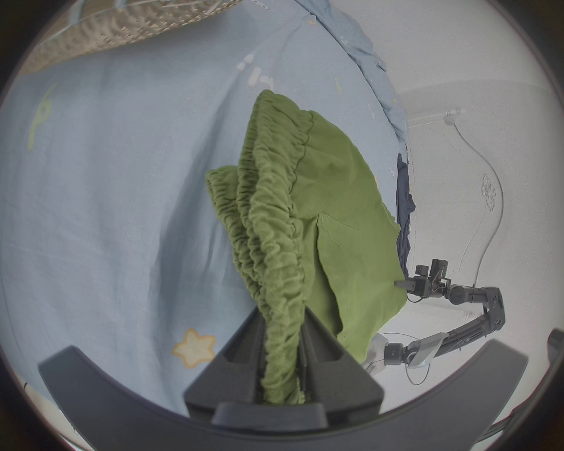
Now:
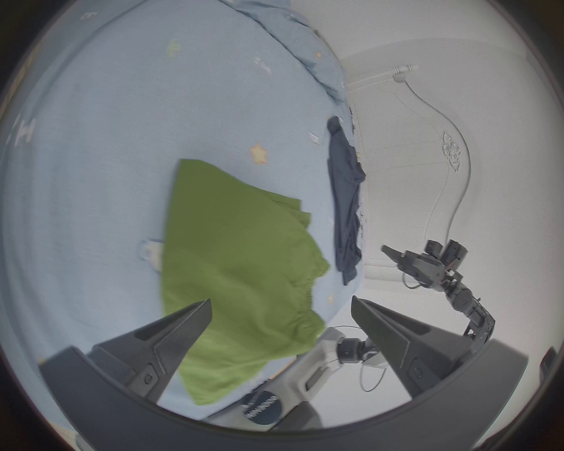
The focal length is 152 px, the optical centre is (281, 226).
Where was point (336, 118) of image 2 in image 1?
[400, 155]
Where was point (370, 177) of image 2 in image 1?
[418, 210]
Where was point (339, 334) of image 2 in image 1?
[385, 340]
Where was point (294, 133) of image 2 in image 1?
[385, 168]
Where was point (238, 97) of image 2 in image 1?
[367, 138]
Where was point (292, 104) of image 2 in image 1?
[383, 145]
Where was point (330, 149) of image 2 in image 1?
[398, 182]
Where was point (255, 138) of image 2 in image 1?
[374, 169]
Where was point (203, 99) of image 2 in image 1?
[357, 136]
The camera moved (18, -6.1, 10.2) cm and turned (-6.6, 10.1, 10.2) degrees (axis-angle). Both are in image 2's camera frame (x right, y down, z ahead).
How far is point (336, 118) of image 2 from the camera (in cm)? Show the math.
Match in image 1: (400, 155)
Lens distortion: too large to triangulate
Depth by eye ≈ 55.8 cm
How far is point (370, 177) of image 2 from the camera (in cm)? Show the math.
Match in image 1: (418, 210)
Lens distortion: too large to triangulate
Depth by eye ≈ 78.3 cm
